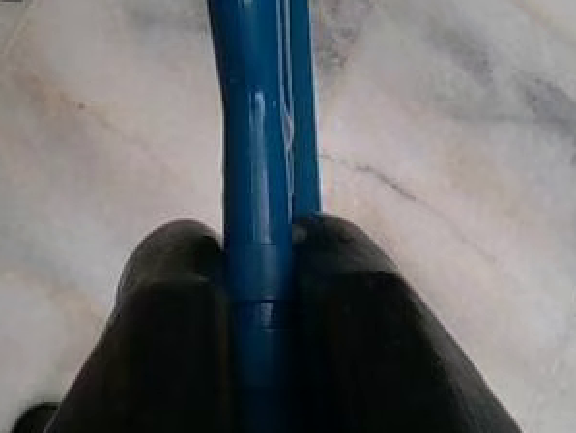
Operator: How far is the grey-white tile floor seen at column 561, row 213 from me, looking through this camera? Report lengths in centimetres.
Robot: 74.2 cm.
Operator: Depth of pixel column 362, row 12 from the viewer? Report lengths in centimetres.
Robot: 73.0 cm from the camera.
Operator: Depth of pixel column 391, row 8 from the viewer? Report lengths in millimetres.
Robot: 736 mm, roughly.
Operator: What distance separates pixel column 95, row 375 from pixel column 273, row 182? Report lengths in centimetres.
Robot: Close to 3.0 cm.
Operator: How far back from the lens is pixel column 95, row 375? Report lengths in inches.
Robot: Around 2.6 in.
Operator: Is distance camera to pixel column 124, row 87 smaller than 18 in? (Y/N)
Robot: N
